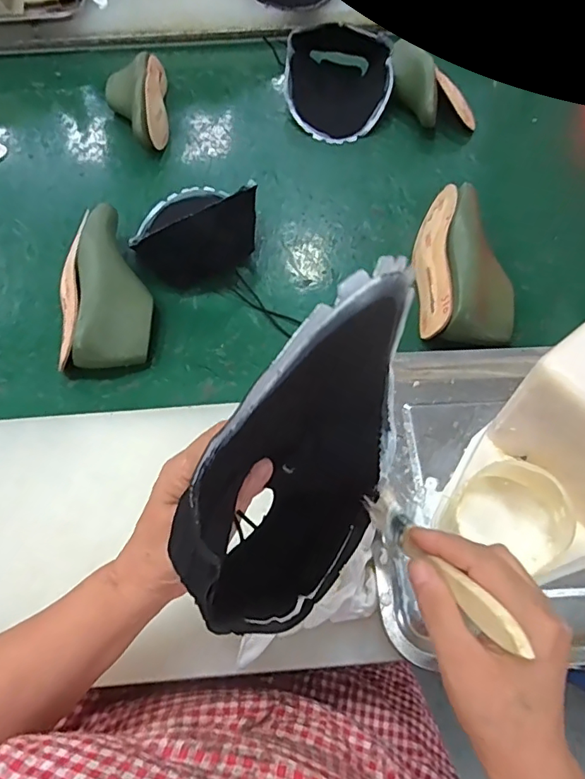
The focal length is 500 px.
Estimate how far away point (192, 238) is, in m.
0.63
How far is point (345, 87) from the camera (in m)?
0.81
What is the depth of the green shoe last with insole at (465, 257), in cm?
63.7
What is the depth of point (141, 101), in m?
0.79
